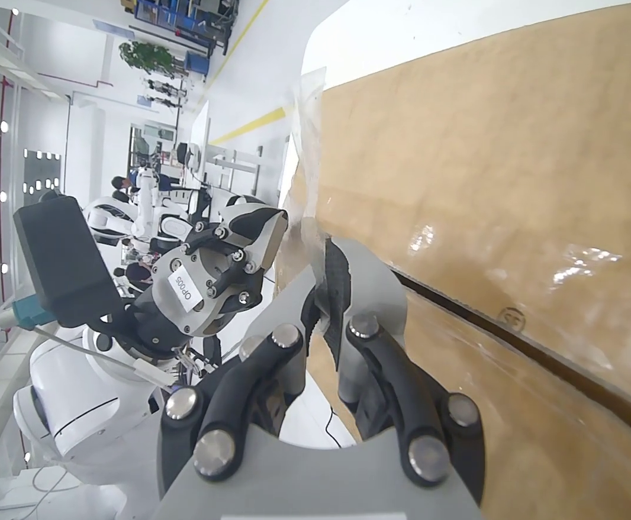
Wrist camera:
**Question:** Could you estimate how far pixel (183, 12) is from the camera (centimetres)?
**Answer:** 419.9

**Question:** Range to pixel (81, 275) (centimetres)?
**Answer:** 14.2

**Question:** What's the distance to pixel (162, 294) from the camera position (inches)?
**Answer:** 9.0

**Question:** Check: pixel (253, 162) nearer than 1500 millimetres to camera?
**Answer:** Nope.

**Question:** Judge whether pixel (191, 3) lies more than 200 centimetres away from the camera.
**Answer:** Yep.

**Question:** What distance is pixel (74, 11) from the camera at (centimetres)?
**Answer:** 389.9

